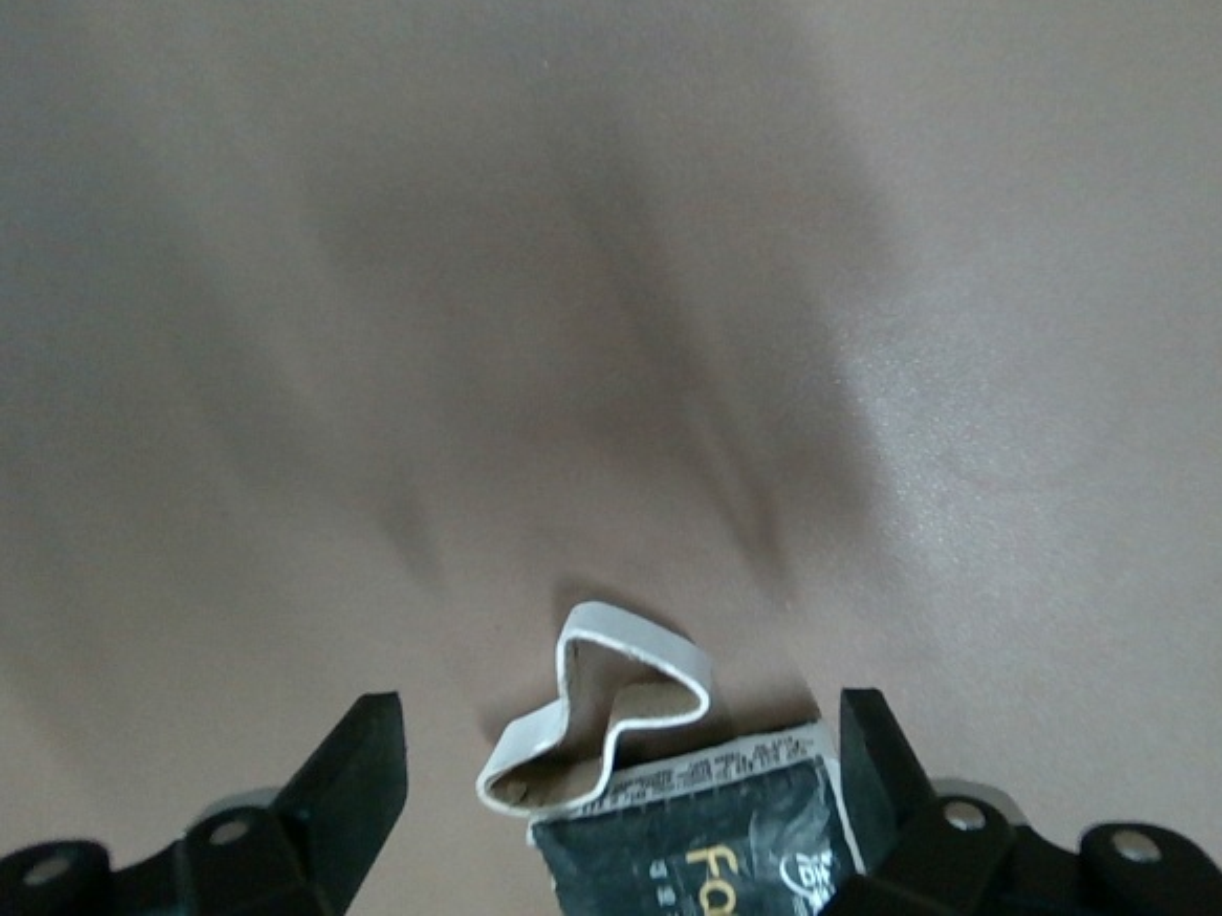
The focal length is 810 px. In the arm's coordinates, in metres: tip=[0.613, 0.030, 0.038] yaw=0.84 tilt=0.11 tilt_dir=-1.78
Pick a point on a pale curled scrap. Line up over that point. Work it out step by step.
Pale curled scrap: at (598, 696)
Where the gripper would land: (641, 645)
Gap right in the picture ≈ -0.013 m
Gap up in the picture ≈ -0.018 m
Picture right, in the arm's axes = (cos(yaw), sin(yaw)) = (cos(0.84), sin(0.84)) = (0.667, 0.745)
Picture up, in the arm's axes = (-sin(yaw), cos(yaw)) = (-0.745, 0.667)
Move = gap right × picture right + gap up × picture up = -0.013 × (0.667, 0.745) + (-0.018) × (-0.745, 0.667) = (0.005, -0.022) m
Target = tip + move = (0.613, 0.030) + (0.005, -0.022) = (0.618, 0.008) m
Distance to move = √(0.005² + (-0.022)²) = 0.023 m
Lined up already (within 0.02 m)? 0.023 ≥ 0.02, so no
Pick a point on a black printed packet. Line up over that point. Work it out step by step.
Black printed packet: at (692, 841)
Where the gripper would land: (641, 645)
Gap right in the picture ≈ 0.013 m
Gap up in the picture ≈ -0.041 m
Picture right, in the arm's axes = (cos(yaw), sin(yaw)) = (cos(0.84), sin(0.84)) = (0.667, 0.745)
Picture up, in the arm's axes = (-sin(yaw), cos(yaw)) = (-0.745, 0.667)
Move = gap right × picture right + gap up × picture up = 0.013 × (0.667, 0.745) + (-0.041) × (-0.745, 0.667) = (0.039, -0.018) m
Target = tip + move = (0.613, 0.030) + (0.039, -0.018) = (0.652, 0.012) m
Distance to move = √(0.039² + (-0.018)²) = 0.043 m
Lined up already (within 0.02 m)? 0.043 ≥ 0.02, so no
